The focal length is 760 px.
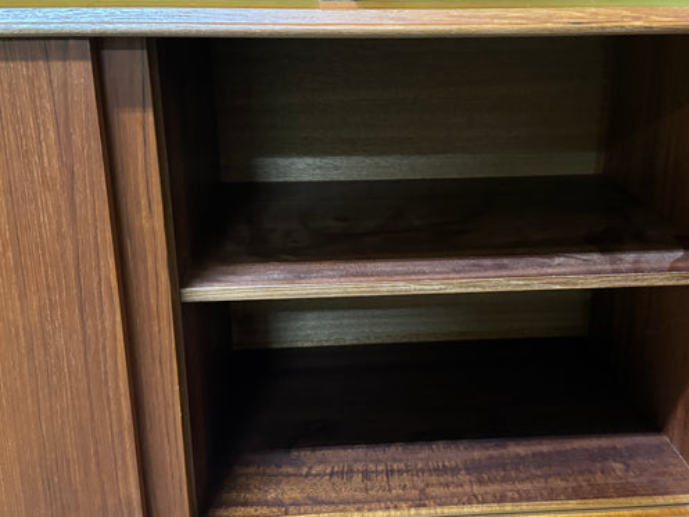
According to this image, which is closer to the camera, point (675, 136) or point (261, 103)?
point (675, 136)

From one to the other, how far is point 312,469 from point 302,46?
0.49 metres

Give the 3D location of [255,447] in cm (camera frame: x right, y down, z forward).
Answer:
(-10, 21, 87)

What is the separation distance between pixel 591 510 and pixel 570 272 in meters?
0.25

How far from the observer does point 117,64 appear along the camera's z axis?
1.86 ft

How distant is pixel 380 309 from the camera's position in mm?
1066

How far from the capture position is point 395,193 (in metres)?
0.92

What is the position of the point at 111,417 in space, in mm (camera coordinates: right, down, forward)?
(-193, 133, 653)

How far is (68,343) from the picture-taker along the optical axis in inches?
24.8

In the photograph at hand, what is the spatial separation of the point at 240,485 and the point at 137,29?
473 mm

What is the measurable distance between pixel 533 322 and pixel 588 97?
12.9 inches

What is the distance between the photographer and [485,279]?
66 cm

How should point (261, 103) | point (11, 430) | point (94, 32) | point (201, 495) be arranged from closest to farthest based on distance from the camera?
point (94, 32)
point (11, 430)
point (201, 495)
point (261, 103)

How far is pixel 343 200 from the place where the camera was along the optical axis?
897mm

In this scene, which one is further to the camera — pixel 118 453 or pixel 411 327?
pixel 411 327

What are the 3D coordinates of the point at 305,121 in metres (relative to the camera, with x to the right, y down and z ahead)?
(-0.05, -0.17, 0.96)

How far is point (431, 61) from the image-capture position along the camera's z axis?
95 centimetres

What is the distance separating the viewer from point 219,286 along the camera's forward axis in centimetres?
65

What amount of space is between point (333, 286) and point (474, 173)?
411 millimetres

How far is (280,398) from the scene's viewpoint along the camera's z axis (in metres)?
0.96

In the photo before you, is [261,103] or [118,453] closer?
[118,453]

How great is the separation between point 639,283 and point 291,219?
0.36m

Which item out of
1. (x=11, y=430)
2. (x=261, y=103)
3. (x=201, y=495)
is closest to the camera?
(x=11, y=430)
